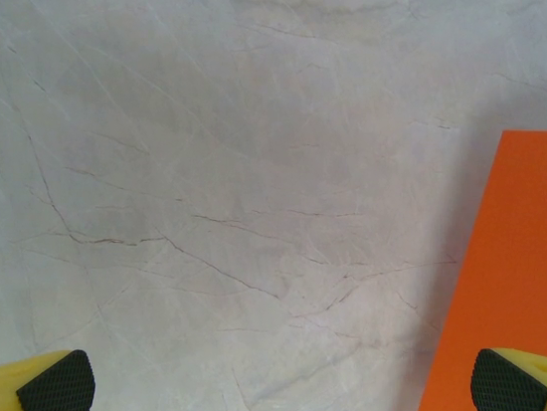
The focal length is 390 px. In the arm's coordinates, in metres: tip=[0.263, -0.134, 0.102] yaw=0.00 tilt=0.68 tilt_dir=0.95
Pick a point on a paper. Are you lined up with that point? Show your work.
Paper: at (522, 292)
Where the gripper would land if lowered straight down: (196, 317)
Offset right in the picture ≈ 0.142 m
Offset up in the picture ≈ 0.008 m
Picture right, in the arm's axes = (cos(yaw), sin(yaw)) = (cos(0.00), sin(0.00)) = (1.000, 0.000)
Picture up, in the arm's axes = (-sin(yaw), cos(yaw)) = (0.000, 1.000)
Move = offset right * picture right + offset up * picture up = 0.142 * (1.000, 0.000) + 0.008 * (0.000, 1.000) = (0.142, 0.008) m
Goal = tip + move = (0.263, -0.134) + (0.142, 0.008) = (0.405, -0.126) m
Length of the move = sqrt(0.142^2 + 0.008^2) = 0.142 m
Lined up (within 0.02 m)? 0.142 >= 0.02, so no
